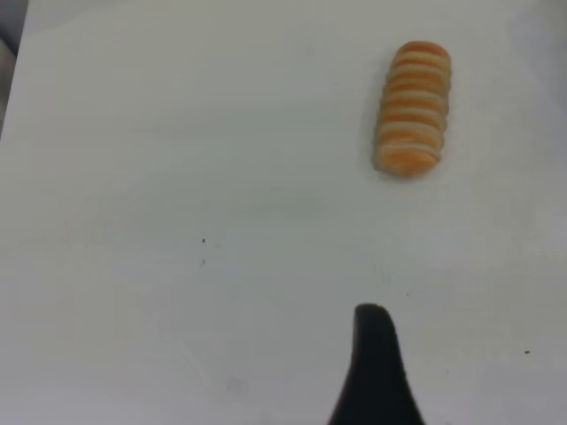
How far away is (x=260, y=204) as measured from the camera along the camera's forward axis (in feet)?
1.701

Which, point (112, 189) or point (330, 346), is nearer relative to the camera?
point (330, 346)

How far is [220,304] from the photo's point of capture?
0.481m

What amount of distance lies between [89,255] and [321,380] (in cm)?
23.9

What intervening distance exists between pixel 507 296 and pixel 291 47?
33.5 cm

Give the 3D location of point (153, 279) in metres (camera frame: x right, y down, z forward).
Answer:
(-0.123, 0.055, 0.492)

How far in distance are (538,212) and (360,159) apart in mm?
171

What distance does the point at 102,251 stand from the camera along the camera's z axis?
504mm

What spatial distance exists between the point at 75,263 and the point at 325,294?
230mm

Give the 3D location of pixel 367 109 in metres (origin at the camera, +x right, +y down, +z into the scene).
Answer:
(0.080, -0.113, 0.557)

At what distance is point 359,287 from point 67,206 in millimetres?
286

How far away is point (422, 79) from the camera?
0.525 metres

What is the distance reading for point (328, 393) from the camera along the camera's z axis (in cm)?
44.9

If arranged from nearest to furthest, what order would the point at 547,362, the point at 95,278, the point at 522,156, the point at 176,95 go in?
the point at 547,362, the point at 95,278, the point at 522,156, the point at 176,95

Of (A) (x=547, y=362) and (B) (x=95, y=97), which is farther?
(B) (x=95, y=97)

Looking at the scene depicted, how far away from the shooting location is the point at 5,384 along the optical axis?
46.0cm

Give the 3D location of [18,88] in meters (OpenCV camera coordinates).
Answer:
(-0.286, -0.137, 0.577)

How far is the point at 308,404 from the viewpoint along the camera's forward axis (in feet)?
1.463

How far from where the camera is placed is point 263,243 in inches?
19.80

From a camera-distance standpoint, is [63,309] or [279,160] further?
[279,160]

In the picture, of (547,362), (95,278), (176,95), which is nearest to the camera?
(547,362)

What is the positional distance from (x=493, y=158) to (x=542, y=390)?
8.51 inches

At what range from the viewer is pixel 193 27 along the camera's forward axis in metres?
0.604
